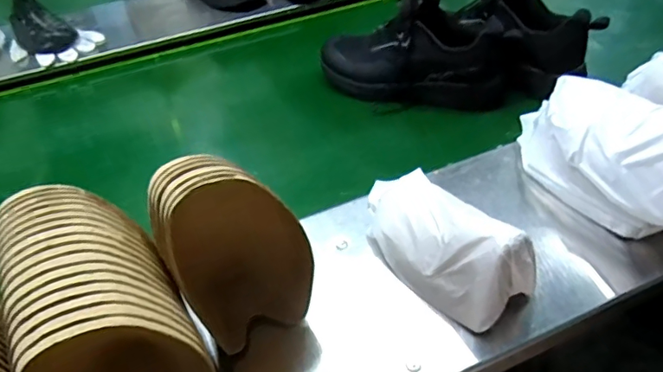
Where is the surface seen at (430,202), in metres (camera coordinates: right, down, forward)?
(0.101, 0.016, 0.497)

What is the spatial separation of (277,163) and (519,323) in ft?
1.259

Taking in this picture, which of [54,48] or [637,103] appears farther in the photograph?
[54,48]

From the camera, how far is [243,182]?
36.3cm

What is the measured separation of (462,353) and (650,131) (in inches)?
11.29

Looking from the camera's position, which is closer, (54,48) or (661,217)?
(661,217)

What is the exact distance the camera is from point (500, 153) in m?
0.623

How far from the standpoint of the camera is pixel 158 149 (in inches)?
28.83

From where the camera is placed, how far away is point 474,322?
43.9cm

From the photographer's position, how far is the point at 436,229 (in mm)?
470

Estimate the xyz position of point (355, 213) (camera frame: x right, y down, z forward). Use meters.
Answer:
(0.028, 0.032, 0.568)

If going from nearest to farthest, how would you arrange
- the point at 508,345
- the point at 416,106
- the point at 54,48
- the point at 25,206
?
the point at 25,206, the point at 508,345, the point at 416,106, the point at 54,48

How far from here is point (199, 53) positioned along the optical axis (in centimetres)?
90.4

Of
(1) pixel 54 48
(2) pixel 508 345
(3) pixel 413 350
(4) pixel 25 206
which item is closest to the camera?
(4) pixel 25 206

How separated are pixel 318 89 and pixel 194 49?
0.282m

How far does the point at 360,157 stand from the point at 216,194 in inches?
14.62

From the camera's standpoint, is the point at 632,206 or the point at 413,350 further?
the point at 413,350

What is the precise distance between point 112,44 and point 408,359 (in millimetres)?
1127

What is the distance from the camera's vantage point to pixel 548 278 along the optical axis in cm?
48.3

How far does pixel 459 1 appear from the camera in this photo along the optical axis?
1060 millimetres

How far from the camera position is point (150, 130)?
763 millimetres

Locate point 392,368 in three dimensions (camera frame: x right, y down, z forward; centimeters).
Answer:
(6.8, 20.2, 54.2)

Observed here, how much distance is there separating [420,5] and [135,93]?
19.63 inches
